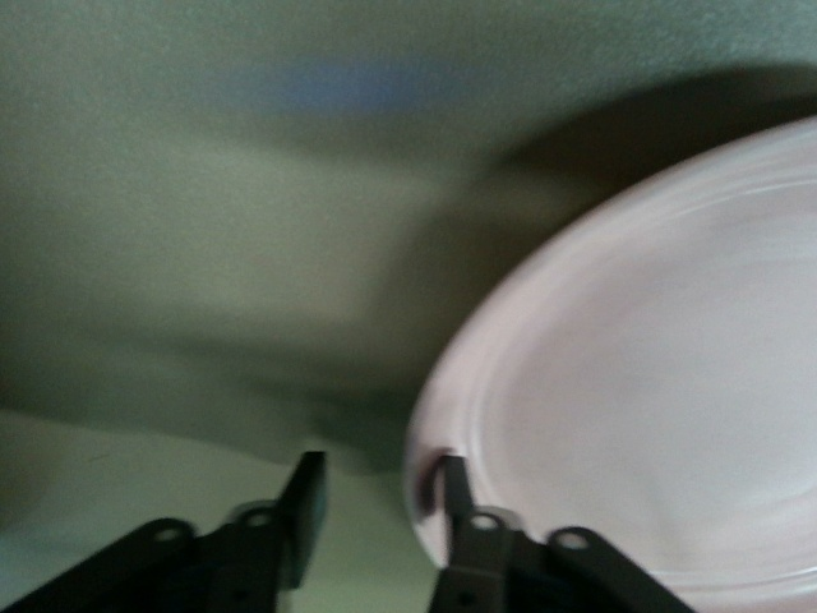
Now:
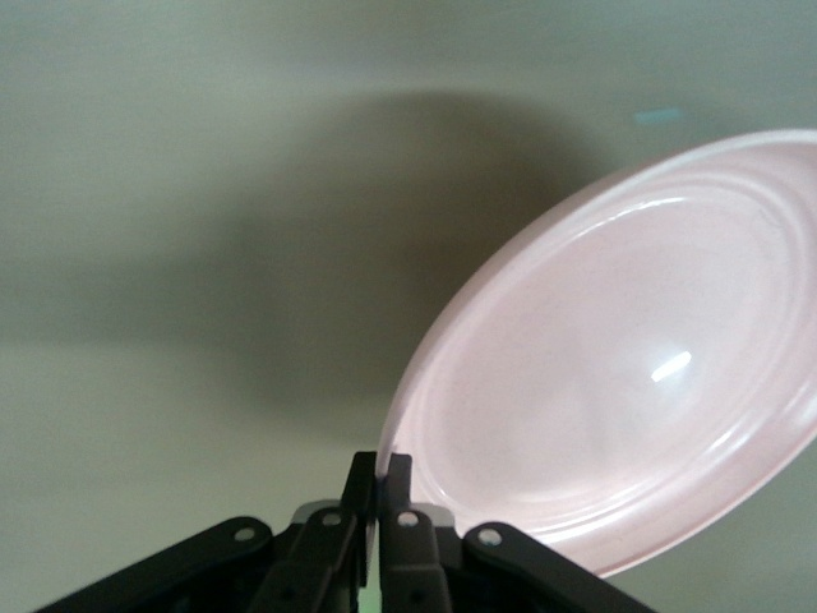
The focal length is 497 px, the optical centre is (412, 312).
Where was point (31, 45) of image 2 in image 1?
out of view
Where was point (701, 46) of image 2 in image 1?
out of view
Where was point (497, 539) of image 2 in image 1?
on the gripper
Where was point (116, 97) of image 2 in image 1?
out of view
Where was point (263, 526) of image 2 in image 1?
on the gripper
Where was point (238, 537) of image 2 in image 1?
on the gripper
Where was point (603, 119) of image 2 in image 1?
out of view
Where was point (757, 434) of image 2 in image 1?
out of view
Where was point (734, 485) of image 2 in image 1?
out of view
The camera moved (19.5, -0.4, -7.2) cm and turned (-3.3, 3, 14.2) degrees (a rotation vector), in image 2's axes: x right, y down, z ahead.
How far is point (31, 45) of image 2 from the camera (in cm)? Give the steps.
In image 1: out of view, so can't triangulate
Depth by eye: about 16.2 cm
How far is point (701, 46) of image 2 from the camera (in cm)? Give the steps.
In image 1: out of view, so can't triangulate
Depth by eye: about 19.9 cm
